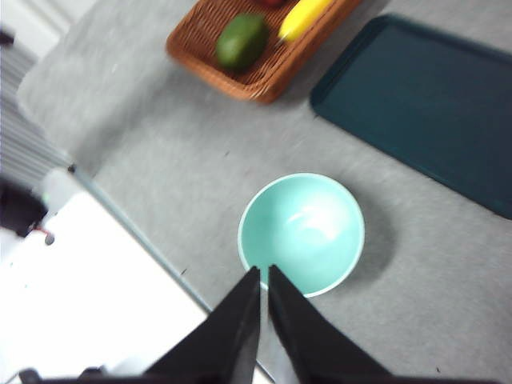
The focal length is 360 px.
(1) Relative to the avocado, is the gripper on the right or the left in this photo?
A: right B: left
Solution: A
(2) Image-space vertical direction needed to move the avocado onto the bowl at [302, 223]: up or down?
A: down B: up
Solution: A
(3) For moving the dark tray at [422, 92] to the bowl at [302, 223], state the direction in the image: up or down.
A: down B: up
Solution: A
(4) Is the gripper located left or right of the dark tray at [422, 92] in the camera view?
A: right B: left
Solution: B
